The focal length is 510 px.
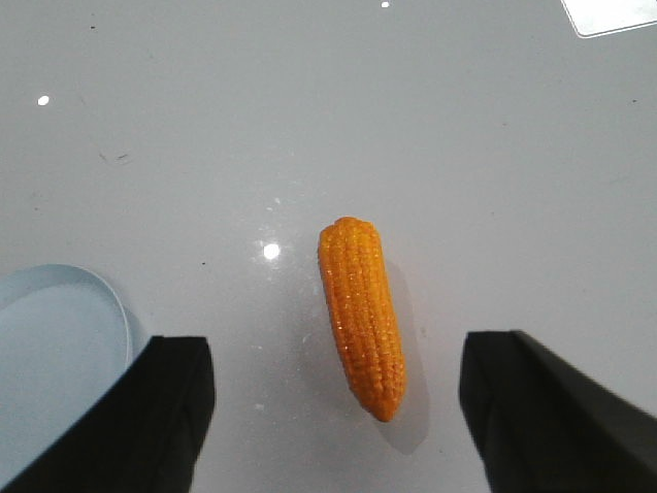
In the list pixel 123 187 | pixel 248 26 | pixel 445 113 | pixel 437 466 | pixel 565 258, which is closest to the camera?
pixel 437 466

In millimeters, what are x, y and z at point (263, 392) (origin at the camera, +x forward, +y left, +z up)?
(354, 45, -101)

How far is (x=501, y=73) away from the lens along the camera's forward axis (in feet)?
1.450

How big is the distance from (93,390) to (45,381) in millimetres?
43

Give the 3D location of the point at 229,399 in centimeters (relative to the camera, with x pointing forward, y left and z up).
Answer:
(35.7, 6.9, -10.6)

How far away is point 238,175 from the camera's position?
0.448m

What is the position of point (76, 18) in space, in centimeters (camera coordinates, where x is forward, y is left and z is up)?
(61.4, 30.6, 27.8)

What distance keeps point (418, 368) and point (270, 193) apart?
0.191m

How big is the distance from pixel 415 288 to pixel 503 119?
167 millimetres

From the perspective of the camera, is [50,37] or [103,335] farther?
[50,37]

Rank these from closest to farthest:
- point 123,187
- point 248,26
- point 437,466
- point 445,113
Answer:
point 437,466 < point 445,113 < point 123,187 < point 248,26

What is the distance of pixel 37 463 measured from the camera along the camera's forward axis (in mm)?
73

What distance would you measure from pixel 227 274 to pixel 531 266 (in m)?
0.227

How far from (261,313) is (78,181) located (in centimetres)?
24.1

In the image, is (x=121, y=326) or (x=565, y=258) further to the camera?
(x=121, y=326)

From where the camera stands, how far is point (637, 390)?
309 millimetres

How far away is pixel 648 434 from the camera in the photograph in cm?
7.5

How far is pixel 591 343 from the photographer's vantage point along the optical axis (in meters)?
0.327

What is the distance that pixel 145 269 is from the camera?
421mm

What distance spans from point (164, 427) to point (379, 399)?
241 mm

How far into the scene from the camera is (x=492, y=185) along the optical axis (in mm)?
393

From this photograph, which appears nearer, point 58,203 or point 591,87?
point 591,87

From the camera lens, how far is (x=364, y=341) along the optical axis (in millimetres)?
313
